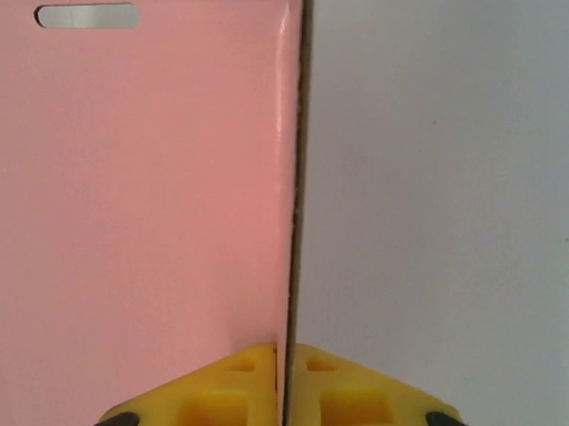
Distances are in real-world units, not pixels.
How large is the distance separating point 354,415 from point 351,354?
0.603ft

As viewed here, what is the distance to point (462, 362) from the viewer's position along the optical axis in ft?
0.885

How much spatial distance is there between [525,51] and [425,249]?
156mm

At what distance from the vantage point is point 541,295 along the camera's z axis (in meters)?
0.288

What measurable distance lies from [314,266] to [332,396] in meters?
0.174

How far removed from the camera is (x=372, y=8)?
0.263 m

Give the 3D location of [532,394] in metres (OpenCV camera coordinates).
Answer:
(0.159, 0.116, 0.283)

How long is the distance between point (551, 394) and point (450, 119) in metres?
0.190

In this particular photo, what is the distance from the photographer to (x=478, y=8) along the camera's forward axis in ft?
0.934

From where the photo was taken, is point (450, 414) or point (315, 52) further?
point (315, 52)

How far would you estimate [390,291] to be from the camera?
0.258 metres

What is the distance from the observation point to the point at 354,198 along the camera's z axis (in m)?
0.254

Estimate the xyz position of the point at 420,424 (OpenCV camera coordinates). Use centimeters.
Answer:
(1.9, 3.0, 6.3)

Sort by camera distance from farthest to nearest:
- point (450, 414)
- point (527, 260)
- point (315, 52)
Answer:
point (527, 260)
point (315, 52)
point (450, 414)

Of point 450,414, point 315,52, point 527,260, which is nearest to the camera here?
point 450,414

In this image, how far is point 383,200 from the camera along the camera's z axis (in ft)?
0.851

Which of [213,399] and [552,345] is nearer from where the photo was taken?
[213,399]

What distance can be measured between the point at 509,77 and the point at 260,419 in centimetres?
29.9

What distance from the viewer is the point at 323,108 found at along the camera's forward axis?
9.88 inches

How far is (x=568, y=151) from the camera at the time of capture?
0.300 m

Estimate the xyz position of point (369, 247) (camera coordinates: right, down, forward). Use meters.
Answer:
(0.049, 0.020, 0.256)

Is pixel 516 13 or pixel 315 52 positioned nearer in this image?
pixel 315 52

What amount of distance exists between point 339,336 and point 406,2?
209mm
